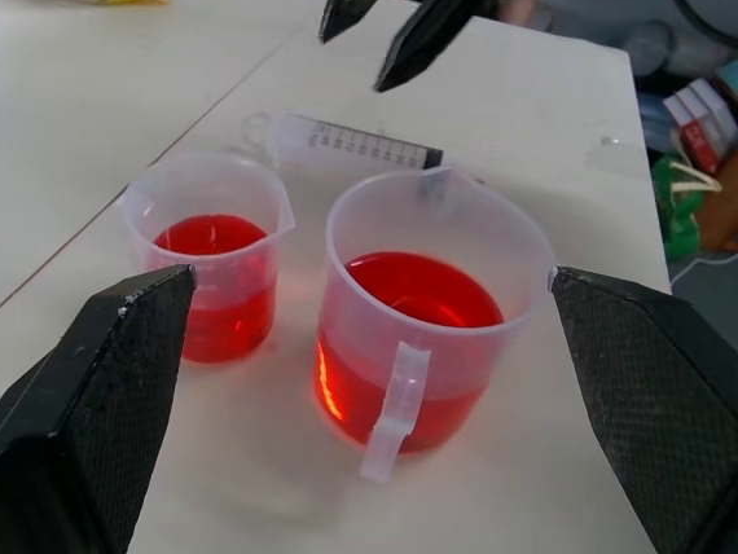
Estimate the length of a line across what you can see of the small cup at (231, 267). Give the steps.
Real size ≈ 10.4 cm
Endpoints: (181, 156), (264, 338)
Apparent size = √((264 - 181)² + (338 - 156)²) = 200 px
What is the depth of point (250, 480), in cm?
22.9
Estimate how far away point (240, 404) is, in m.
0.255
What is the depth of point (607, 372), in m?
0.080
